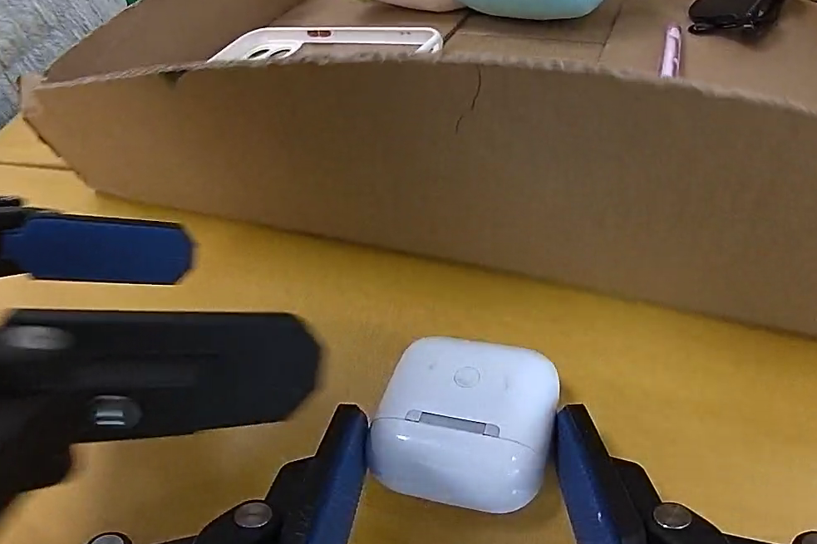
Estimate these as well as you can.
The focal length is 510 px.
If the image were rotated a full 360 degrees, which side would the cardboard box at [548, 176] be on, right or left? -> Right
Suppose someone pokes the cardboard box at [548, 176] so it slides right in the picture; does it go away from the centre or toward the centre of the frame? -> Away from the centre
